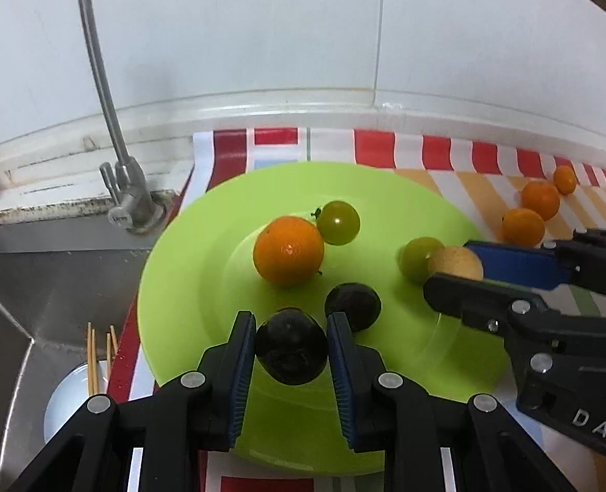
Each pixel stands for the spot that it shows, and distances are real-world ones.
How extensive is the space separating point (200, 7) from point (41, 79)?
7.90 inches

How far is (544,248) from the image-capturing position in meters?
0.113

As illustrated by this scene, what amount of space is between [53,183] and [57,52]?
15.4cm

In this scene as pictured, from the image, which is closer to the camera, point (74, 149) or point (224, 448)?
point (224, 448)

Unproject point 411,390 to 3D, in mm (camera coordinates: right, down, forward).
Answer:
(28, 37, 72)

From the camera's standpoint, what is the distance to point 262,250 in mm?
166

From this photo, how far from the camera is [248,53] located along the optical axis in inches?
9.82

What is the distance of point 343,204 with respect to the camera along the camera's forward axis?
20.2cm

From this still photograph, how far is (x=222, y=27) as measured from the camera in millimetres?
228

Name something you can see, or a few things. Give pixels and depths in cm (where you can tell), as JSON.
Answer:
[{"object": "dark plum", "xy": [353, 306]}, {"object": "tan speckled fruit", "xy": [455, 263], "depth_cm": 13.1}, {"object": "lime-green plate", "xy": [191, 282], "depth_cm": 17.7}]

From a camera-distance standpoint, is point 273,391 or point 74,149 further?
point 74,149

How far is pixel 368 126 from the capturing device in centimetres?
29.4

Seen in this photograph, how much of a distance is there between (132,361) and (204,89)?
248mm

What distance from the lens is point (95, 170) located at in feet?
0.960

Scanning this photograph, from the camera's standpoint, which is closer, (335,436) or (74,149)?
(335,436)

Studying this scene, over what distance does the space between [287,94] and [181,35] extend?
118mm

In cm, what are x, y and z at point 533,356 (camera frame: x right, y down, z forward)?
(6.7, 3.2, 7.0)

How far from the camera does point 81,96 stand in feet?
0.823
